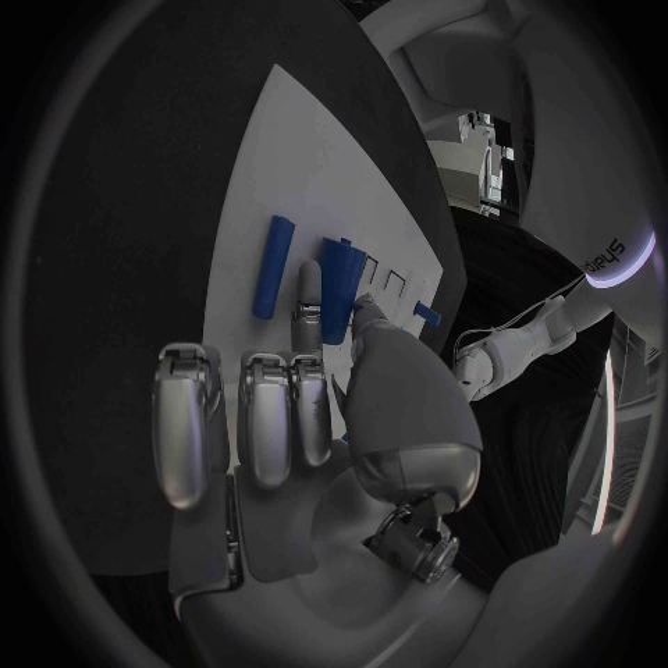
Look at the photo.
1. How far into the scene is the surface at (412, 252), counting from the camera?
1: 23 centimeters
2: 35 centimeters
1
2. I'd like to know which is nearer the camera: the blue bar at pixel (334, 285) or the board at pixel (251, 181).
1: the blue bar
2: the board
2
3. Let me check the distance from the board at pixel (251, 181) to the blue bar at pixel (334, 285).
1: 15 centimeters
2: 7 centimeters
2
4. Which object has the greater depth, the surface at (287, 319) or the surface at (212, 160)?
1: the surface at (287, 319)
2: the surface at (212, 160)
1
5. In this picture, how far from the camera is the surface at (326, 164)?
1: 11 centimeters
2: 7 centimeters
1
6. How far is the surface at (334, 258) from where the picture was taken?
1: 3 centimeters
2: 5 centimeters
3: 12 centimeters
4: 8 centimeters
3
